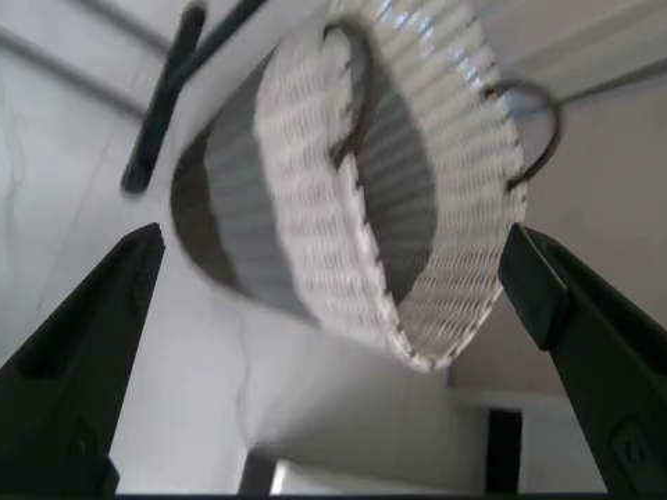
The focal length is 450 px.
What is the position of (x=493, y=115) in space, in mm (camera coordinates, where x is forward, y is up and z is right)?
(635, 186, 221)

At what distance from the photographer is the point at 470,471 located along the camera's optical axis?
122.7 centimetres

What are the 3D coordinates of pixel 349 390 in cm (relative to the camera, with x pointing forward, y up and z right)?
(98.5, -30.7, 3.4)

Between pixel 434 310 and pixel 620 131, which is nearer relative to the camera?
pixel 434 310

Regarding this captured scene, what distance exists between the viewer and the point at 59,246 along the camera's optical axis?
64.4 centimetres

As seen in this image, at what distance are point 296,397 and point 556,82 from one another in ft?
4.106

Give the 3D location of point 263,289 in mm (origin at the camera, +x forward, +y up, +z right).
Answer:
(625, -55, -99)

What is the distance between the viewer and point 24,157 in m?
0.628

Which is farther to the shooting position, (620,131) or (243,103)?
(620,131)

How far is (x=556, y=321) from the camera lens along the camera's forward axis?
156 millimetres

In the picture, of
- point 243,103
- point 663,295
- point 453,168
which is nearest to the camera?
point 243,103

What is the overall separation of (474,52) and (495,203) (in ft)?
0.699

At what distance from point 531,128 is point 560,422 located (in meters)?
0.786

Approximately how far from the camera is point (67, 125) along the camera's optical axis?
0.674 m

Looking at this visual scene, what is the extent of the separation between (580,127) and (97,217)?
1.177 m

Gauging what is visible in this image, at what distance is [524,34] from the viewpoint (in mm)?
1336

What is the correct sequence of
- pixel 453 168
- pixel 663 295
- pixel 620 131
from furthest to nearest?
pixel 620 131 → pixel 663 295 → pixel 453 168

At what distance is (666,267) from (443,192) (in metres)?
0.602

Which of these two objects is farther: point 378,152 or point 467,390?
point 467,390

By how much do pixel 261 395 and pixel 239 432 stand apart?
0.255 ft

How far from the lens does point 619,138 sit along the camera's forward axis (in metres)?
1.137

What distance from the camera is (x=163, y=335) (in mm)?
732

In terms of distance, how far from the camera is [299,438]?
2.900 ft
